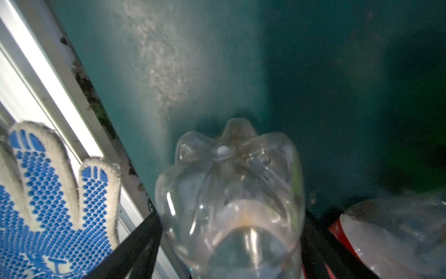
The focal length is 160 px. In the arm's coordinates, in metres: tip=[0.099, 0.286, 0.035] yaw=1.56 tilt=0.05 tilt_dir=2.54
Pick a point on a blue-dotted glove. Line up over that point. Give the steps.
Blue-dotted glove: at (49, 193)
Going straight down, the gripper lands at: (220, 188)
Error right in the image ≈ -0.114 m
Error up in the image ≈ 0.005 m, after correcting for the viewing angle (in raw pixels, the point is below the landing spot)
Image right, in the arm's axes = (cos(yaw), sin(yaw)) = (cos(1.56), sin(1.56)) = (0.011, 1.000)
Image up, in the arm's axes = (-sin(yaw), cos(yaw)) = (-1.000, 0.011)
Move = error right * image right + error up * image up = -0.114 * (0.011, 1.000) + 0.005 * (-1.000, 0.011) = (-0.006, -0.114) m
New position = tip + move = (0.099, 0.286) + (-0.006, -0.114) = (0.093, 0.172) m
Length of the move = sqrt((-0.006)^2 + (-0.114)^2) = 0.114 m
Lined up already (within 0.02 m)? 0.114 >= 0.02, so no
